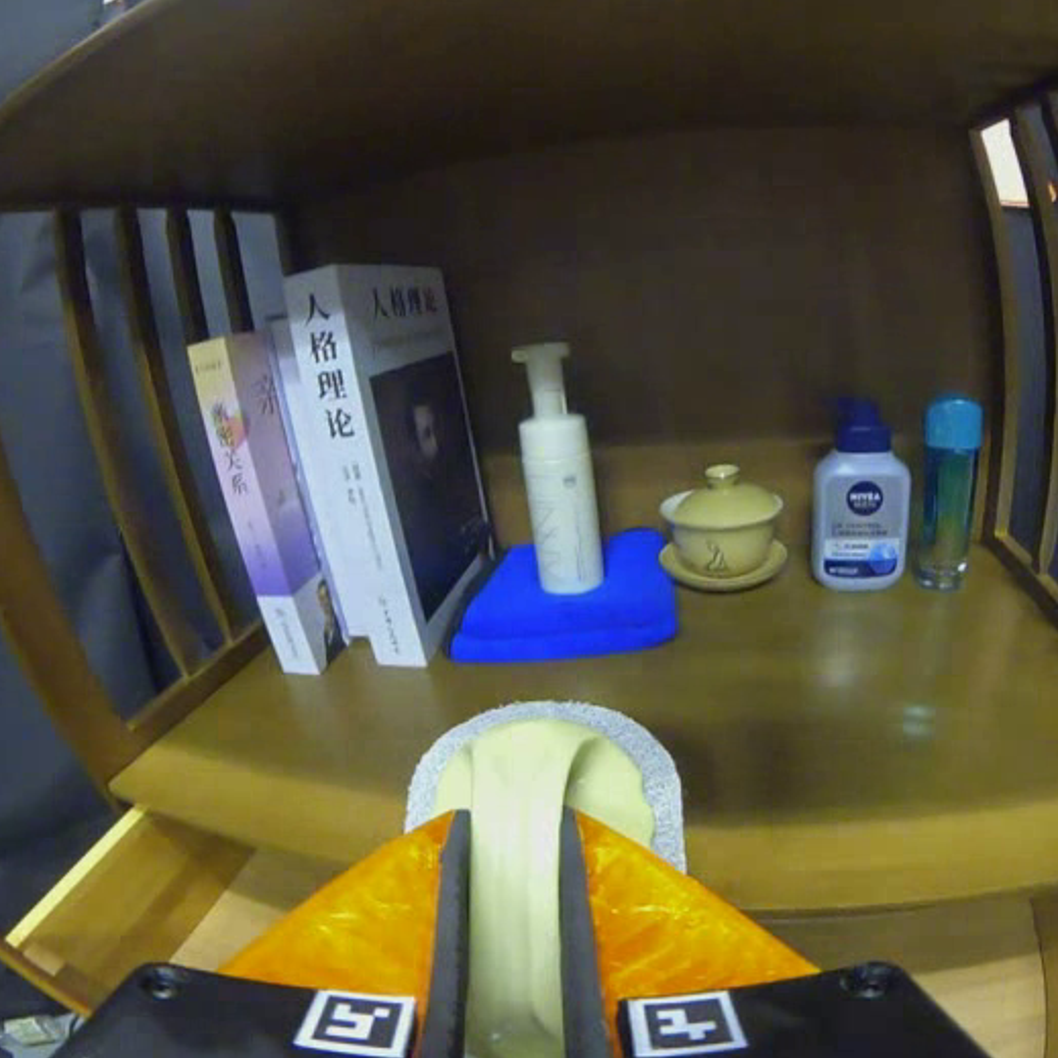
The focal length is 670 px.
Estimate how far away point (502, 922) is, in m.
0.108
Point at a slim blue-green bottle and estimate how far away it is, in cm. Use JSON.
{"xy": [950, 429], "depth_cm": 34.0}
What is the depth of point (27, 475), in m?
0.688
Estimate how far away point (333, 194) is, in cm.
44.5
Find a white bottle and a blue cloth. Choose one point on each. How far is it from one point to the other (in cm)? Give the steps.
White bottle: pixel (861, 480), depth ≈ 37.3 cm
Blue cloth: pixel (524, 622), depth ≈ 39.5 cm
Gap across the image ≈ 23.0 cm
Depth gap = 39.5 - 37.3 = 2.2 cm
Distance = sqrt(gap across the image^2 + depth gap^2) = sqrt(23.0^2 + 2.2^2) = 23.1 cm
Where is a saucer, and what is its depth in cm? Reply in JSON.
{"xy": [669, 561], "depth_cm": 45.6}
